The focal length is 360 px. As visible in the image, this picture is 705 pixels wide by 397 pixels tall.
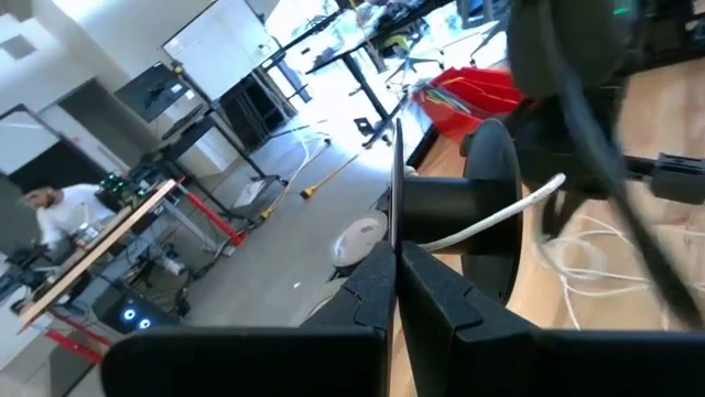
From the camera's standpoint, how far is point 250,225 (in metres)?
3.275

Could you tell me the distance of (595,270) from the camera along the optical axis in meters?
0.362

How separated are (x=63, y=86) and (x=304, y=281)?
3.542 metres

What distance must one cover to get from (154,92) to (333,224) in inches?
75.54

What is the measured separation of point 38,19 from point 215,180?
2.299 metres

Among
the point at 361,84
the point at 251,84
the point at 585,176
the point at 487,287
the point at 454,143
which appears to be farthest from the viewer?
the point at 251,84

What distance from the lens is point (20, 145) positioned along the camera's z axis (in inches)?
116.04

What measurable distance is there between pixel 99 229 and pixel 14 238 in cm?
79.7

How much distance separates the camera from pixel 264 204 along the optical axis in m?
3.434

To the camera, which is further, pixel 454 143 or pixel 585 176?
pixel 454 143

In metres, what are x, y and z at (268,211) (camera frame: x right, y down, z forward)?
(-0.813, 0.086, 3.308)

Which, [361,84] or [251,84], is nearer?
[361,84]

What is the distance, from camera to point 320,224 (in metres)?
2.610

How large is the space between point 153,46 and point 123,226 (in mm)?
2404

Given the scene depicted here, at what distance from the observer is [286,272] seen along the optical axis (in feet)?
7.809

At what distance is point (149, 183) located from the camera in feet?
9.650

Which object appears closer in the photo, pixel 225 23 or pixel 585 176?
pixel 585 176

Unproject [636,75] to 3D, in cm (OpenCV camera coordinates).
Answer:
(43.3, -19.5, 54.4)

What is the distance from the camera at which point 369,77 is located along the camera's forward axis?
3.333 metres

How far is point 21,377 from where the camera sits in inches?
137.82

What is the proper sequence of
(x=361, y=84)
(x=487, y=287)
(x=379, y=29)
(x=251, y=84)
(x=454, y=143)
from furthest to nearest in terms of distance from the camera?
(x=251, y=84) → (x=361, y=84) → (x=379, y=29) → (x=454, y=143) → (x=487, y=287)

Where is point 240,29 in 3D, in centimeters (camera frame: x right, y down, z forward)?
(-119.3, -178.8, 366.9)

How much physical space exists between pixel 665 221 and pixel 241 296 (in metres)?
2.502
